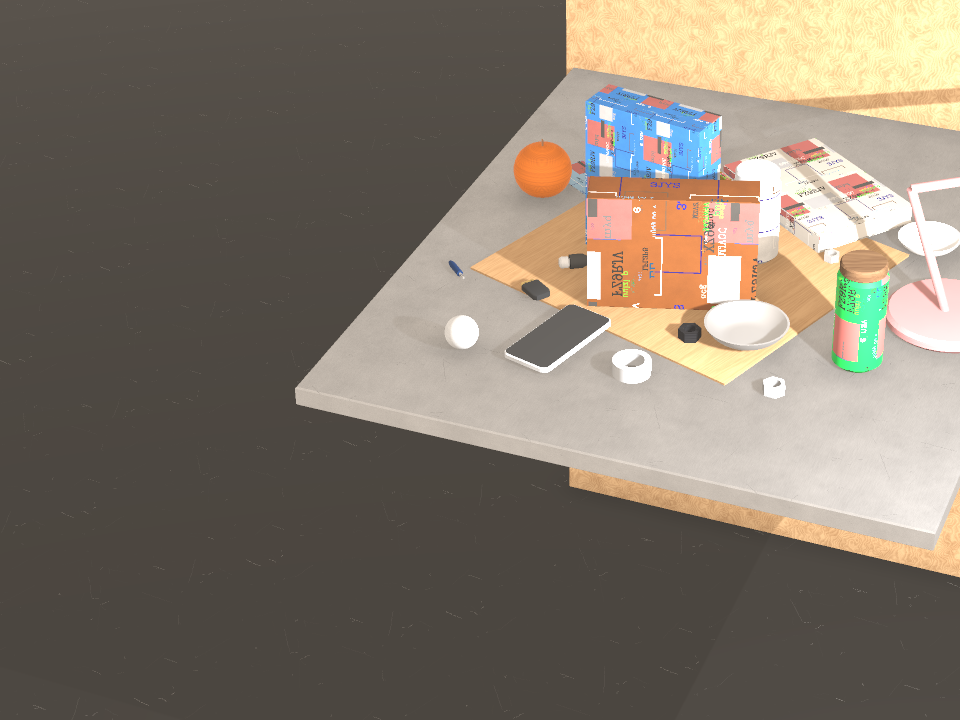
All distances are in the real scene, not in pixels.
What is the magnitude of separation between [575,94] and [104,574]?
1.146m

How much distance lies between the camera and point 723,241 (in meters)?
2.816

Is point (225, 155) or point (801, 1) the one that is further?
point (225, 155)

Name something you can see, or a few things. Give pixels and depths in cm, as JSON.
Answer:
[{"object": "book", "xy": [830, 196], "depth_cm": 305.8}, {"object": "ball", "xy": [461, 332], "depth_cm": 279.3}]

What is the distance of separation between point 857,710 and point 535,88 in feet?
7.126

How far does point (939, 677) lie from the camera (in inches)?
137.41

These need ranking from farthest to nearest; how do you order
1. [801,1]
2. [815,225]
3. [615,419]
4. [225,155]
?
[225,155], [801,1], [815,225], [615,419]

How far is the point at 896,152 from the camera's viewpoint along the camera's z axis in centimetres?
321.7

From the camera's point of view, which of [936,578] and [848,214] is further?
[936,578]

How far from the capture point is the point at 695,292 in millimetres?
2862

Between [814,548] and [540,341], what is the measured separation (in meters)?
1.123

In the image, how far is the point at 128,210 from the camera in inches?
188.38

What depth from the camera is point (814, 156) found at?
3.153 metres

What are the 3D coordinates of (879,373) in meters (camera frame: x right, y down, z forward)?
(0.490, 0.017, 2.751)

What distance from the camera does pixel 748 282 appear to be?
9.335ft

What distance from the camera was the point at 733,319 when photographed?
9.326ft

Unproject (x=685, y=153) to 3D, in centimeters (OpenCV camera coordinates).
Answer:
(26.1, -26.2, 284.8)

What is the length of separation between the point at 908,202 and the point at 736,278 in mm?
339
